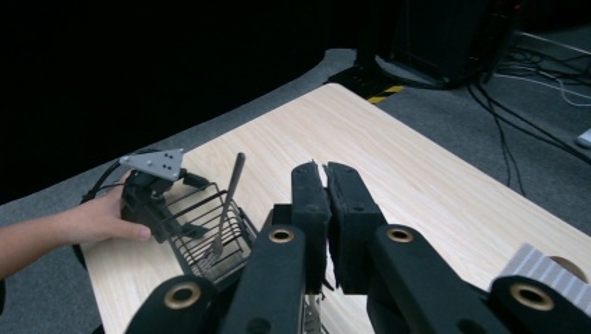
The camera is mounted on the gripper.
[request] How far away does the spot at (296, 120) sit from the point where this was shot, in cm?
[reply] approx. 64.1 centimetres
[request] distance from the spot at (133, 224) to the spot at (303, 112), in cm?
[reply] approx. 39.7 centimetres
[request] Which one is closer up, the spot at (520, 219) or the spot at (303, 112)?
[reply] the spot at (520, 219)
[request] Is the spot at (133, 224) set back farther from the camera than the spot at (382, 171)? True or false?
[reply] false
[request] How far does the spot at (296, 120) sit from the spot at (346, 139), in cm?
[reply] approx. 11.8 centimetres
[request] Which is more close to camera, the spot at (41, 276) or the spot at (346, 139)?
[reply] the spot at (346, 139)
